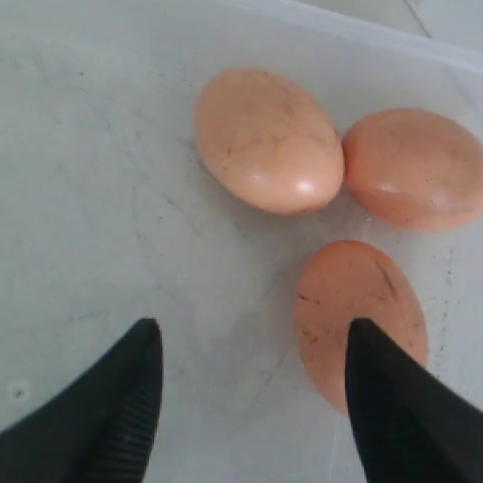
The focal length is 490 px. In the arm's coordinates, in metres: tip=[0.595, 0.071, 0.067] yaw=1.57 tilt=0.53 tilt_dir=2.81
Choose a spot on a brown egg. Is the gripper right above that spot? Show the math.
Brown egg: at (349, 281)
Where the gripper would land: (221, 329)
Gap right in the picture ≈ 0.038 m
Gap up in the picture ≈ 0.018 m
Picture right, in the arm's axes = (cos(yaw), sin(yaw)) = (cos(1.57), sin(1.57)) = (0.001, 1.000)
Picture up, in the arm's axes = (-sin(yaw), cos(yaw)) = (-1.000, 0.001)
Move = gap right × picture right + gap up × picture up = 0.038 × (0.001, 1.000) + 0.018 × (-1.000, 0.001) = (-0.018, 0.038) m
New position = tip + move = (0.595, 0.071) + (-0.018, 0.038) = (0.577, 0.109) m
Length of the move = √((-0.018)² + 0.038²) = 0.042 m
Lined up (within 0.02 m)? 0.042 ≥ 0.02, so no
